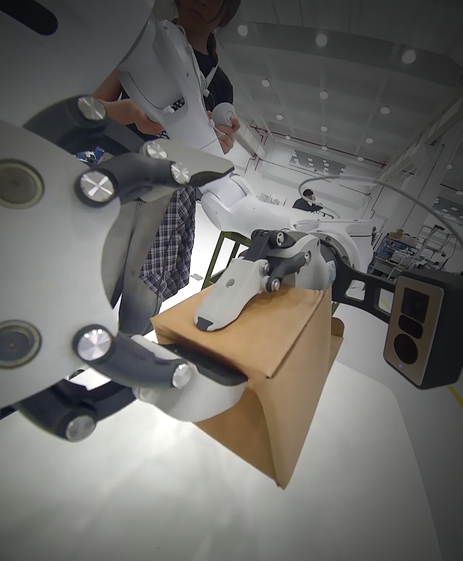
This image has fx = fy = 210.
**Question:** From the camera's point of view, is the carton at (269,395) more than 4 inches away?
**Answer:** No

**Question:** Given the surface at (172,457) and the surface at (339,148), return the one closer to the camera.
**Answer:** The surface at (172,457)

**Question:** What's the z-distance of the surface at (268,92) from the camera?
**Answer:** 194.0 inches

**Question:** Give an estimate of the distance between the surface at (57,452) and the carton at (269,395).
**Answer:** 12.7 inches

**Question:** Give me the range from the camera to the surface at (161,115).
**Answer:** 15.3 inches

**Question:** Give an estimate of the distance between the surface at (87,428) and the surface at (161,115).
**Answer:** 19.1 inches

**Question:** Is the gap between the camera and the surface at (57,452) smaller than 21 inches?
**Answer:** Yes

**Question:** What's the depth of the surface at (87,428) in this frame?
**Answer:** 2.5 inches

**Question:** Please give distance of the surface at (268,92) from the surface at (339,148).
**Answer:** 102.1 inches

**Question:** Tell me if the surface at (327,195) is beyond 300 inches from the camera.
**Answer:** No

